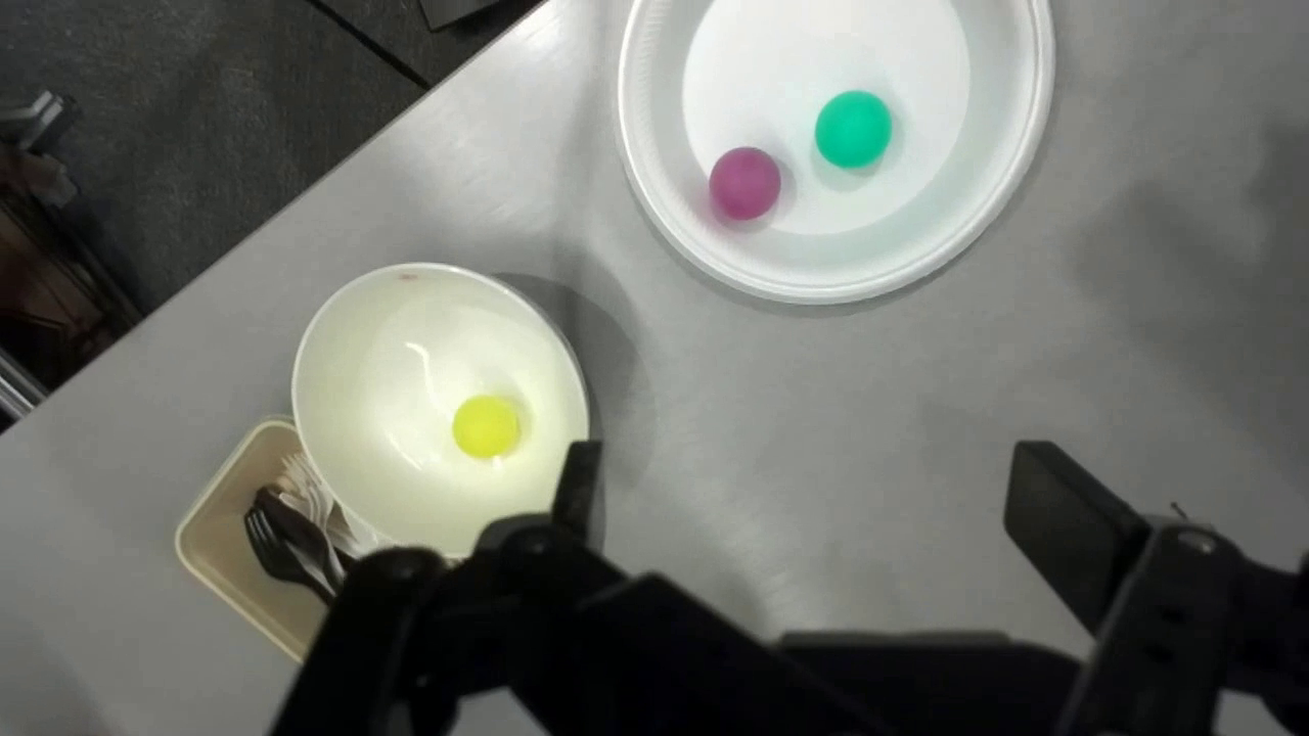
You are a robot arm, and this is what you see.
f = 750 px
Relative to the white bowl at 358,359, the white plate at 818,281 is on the right in the image.
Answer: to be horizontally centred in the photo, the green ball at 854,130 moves left.
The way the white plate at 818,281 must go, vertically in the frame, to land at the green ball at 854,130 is up.
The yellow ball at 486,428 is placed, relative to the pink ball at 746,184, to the left in this shot.
